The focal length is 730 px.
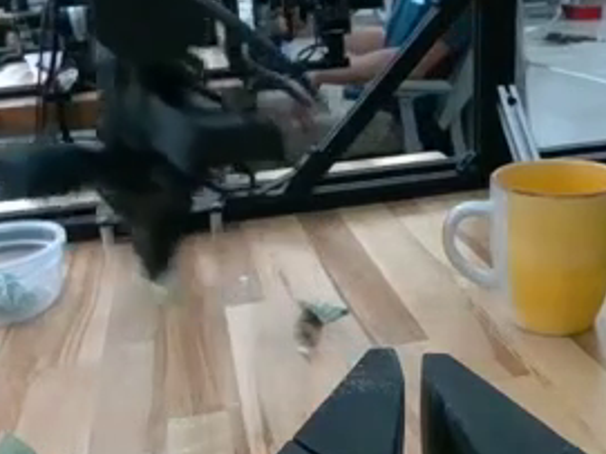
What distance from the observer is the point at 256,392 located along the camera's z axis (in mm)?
447

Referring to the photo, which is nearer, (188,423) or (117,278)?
(188,423)

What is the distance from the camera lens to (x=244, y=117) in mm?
425

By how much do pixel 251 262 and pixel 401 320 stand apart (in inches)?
6.98

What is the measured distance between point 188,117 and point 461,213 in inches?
7.74

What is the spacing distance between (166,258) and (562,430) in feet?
0.896

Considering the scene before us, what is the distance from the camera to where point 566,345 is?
1.518 ft

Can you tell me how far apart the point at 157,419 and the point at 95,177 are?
0.146 m

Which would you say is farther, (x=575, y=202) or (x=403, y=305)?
(x=403, y=305)

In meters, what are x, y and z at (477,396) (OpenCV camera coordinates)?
(0.021, 0.021, 0.085)

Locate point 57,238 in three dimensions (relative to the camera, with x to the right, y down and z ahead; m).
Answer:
(-0.194, 0.010, 0.588)

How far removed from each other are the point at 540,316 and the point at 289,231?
0.300 m

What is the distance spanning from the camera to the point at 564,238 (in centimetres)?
44.3

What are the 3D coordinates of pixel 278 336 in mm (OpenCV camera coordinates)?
(-17, 78, 515)

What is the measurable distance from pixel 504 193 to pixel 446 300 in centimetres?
11.6

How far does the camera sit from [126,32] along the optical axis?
37.4 centimetres

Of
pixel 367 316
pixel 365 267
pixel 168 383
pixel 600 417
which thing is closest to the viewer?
pixel 600 417

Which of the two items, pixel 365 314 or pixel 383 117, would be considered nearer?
pixel 365 314

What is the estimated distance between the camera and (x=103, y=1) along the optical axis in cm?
36.3

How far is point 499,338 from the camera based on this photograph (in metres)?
0.481

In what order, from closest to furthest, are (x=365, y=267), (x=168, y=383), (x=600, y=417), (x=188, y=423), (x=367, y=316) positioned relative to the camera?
(x=600, y=417)
(x=188, y=423)
(x=168, y=383)
(x=367, y=316)
(x=365, y=267)

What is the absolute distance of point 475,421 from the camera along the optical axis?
78 millimetres

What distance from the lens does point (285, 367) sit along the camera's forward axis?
0.473m
